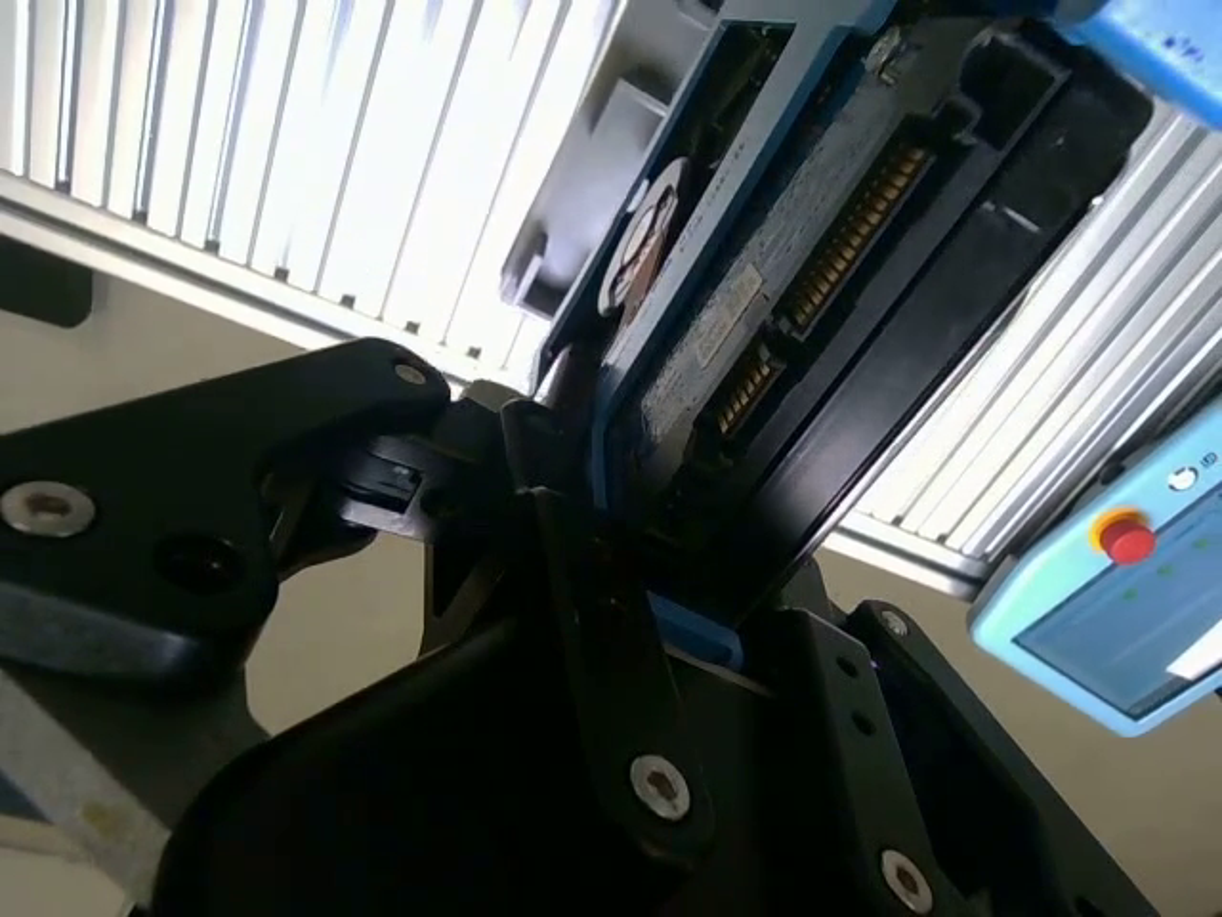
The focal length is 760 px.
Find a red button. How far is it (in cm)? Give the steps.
Pixel: (1127, 539)
Edges: (1111, 524), (1146, 559)
Apparent span = √((1146 - 1111)² + (559 - 524)²) = 49 px
Real span ≈ 3.1 cm
Distance from the camera = focal length × real span / apparent span = 760 × 3.1 / 49 = 48.1 cm
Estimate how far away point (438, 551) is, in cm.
11.0
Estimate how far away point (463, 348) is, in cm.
46.8
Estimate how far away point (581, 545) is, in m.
0.094
